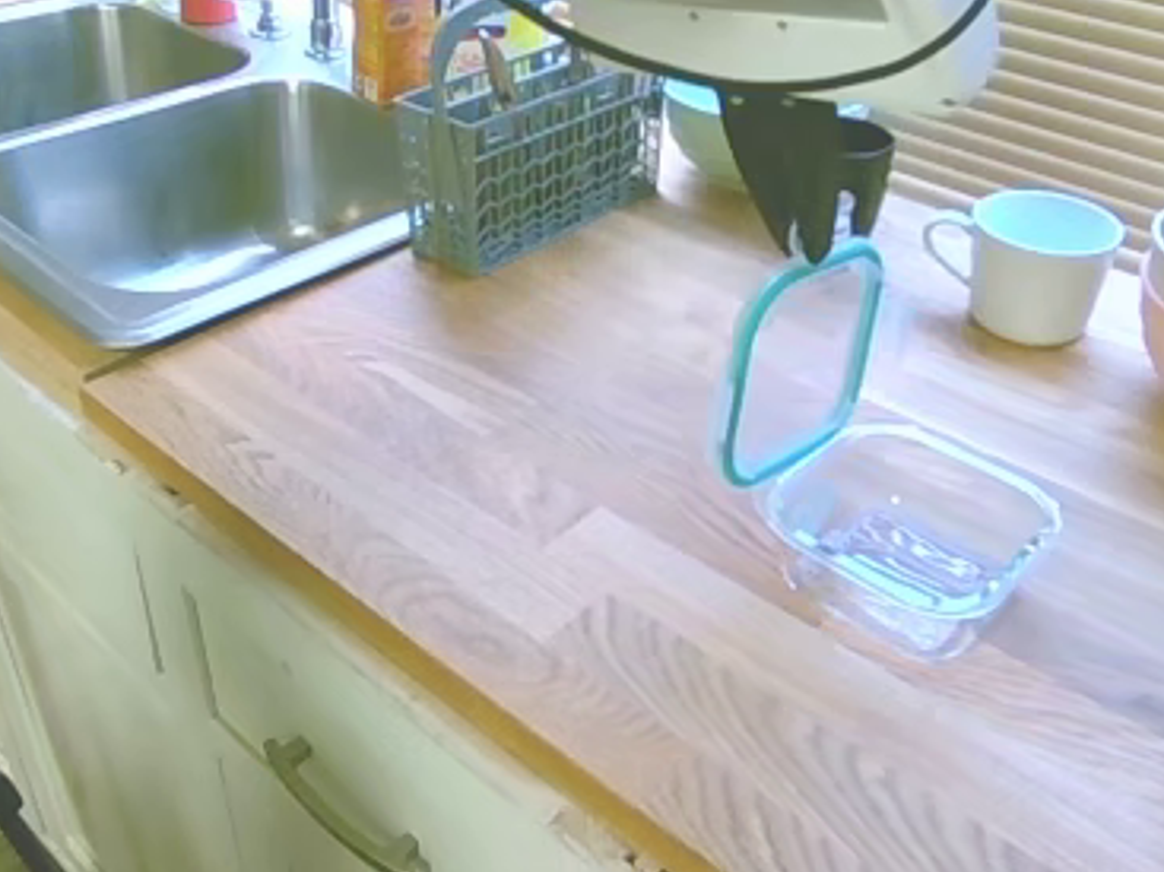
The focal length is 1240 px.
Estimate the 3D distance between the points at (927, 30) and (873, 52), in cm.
2.9
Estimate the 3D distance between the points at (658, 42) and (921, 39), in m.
0.13
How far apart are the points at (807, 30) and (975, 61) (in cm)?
6.9
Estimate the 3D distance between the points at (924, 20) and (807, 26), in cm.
5.4
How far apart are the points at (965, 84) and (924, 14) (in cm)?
3.3
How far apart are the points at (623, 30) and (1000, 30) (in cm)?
16.9
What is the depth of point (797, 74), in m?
0.52
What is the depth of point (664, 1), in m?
0.54
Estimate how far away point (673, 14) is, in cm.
54.0
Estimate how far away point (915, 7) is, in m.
0.46
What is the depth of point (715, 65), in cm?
54.3
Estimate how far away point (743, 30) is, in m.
0.52
